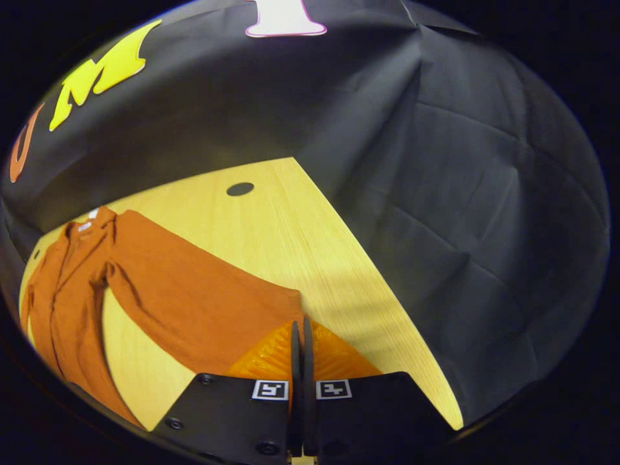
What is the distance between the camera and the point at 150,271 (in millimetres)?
217

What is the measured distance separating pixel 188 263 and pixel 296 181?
27.3 cm

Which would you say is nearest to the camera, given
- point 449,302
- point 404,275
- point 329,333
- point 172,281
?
point 329,333

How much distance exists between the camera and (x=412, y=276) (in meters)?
0.624

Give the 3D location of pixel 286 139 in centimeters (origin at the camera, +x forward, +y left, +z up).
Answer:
(47.1, 5.7, 26.4)

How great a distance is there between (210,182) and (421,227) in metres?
0.586

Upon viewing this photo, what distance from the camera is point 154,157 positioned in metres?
0.365

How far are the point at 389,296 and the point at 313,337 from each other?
4.52 inches

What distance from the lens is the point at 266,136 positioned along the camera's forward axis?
44.8 cm

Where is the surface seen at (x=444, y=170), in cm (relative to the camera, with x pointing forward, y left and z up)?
(44.1, -35.3, 18.5)

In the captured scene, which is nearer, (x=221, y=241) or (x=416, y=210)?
(x=221, y=241)

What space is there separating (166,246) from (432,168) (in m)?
0.627

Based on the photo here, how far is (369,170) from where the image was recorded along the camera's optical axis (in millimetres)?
570

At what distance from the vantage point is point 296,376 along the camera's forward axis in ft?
0.244

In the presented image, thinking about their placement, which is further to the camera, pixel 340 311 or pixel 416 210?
pixel 416 210

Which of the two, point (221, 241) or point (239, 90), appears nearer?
point (221, 241)

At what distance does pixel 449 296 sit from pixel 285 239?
553mm

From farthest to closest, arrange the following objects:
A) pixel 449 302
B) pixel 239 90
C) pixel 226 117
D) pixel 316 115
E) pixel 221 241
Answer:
pixel 449 302
pixel 316 115
pixel 226 117
pixel 239 90
pixel 221 241

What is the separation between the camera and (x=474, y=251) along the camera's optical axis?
416 millimetres

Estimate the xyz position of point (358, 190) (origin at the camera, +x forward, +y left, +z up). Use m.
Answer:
(0.618, -0.151, 0.149)

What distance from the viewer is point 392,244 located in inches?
26.39

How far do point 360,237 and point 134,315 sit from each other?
2.418 ft

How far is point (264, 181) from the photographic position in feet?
1.373
